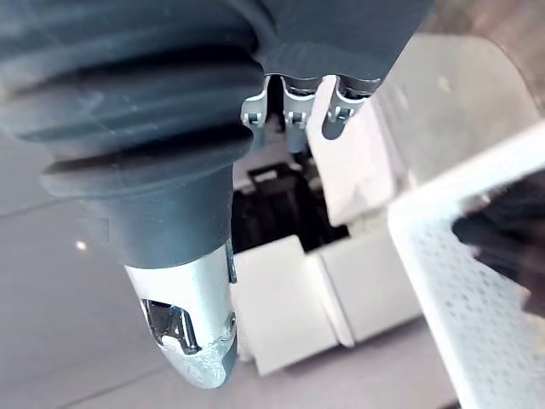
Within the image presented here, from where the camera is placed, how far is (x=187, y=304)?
67mm

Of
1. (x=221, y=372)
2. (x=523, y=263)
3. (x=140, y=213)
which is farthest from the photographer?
(x=523, y=263)

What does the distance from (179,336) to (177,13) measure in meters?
0.073

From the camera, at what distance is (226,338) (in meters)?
0.086

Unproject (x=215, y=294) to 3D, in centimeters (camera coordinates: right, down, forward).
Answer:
(-1.3, 2.2, 7.0)

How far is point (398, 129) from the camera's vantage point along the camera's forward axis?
1.696 ft

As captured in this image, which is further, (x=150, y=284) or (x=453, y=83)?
(x=453, y=83)

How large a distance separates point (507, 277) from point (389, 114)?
411 millimetres

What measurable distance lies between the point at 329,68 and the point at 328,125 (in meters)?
0.102

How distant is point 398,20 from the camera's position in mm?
67

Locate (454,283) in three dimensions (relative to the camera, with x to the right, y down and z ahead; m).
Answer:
(0.153, 0.057, 0.210)

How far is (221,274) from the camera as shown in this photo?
70mm

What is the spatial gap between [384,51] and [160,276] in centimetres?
8.4

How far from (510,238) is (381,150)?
37.9 cm

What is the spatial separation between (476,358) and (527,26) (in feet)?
2.472

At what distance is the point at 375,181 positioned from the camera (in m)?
0.551

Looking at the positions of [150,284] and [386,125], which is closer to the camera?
[150,284]

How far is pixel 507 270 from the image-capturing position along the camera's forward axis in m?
0.195

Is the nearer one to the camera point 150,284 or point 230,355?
point 150,284

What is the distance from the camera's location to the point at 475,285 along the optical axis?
21.0 centimetres

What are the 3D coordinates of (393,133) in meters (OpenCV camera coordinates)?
(0.253, -0.158, 0.513)

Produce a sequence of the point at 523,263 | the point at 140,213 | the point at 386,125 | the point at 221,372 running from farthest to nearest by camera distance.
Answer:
the point at 386,125, the point at 523,263, the point at 221,372, the point at 140,213

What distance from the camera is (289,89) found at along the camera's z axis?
124mm
